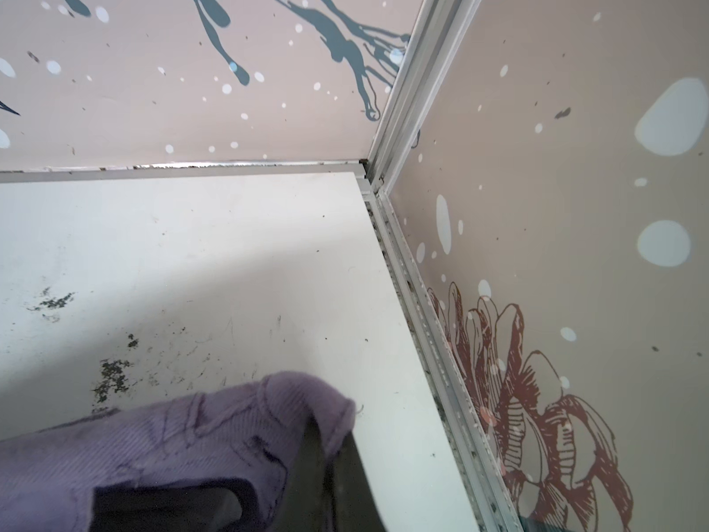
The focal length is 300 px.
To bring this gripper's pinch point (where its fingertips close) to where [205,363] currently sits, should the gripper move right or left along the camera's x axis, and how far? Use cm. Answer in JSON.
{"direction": "left", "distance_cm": 12.5}

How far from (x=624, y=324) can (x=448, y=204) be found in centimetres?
19.0

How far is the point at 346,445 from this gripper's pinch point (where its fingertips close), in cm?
1.8

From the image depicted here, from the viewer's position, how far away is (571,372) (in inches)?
9.54

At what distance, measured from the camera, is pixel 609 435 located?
223mm

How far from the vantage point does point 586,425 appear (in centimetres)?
23.8

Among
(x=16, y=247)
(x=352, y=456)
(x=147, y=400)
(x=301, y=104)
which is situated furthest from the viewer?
(x=301, y=104)

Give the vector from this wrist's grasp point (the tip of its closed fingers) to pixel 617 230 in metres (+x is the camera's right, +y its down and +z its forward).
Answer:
(0.173, -0.070, 0.108)

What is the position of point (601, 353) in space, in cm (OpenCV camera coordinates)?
(16.7, 5.5, 22.0)

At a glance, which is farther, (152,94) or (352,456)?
(152,94)

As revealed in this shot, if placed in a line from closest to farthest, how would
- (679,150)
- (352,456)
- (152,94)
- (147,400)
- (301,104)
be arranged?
(352,456) → (679,150) → (147,400) → (152,94) → (301,104)

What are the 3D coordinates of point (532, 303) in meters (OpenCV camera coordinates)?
(0.148, 0.029, 0.266)

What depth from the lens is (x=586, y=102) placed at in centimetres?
21.1

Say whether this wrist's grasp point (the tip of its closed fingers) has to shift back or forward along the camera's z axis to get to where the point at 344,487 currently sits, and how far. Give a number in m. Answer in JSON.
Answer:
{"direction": "back", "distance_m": 0.028}

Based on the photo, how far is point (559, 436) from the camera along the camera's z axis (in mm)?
260

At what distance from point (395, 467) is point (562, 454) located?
133mm

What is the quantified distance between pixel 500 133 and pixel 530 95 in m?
0.035

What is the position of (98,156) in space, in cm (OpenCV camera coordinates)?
(-30.9, -12.4, 33.0)

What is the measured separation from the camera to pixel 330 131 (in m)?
0.412

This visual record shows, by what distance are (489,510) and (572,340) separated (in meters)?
0.201

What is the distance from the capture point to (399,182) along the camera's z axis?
0.456m

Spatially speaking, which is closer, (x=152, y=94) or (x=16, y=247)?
(x=16, y=247)

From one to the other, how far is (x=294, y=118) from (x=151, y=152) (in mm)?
185

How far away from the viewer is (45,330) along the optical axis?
23.4 cm

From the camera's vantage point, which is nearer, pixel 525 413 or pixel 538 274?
pixel 538 274

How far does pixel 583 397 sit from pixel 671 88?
7.45 inches

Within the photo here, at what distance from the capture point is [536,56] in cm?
24.1
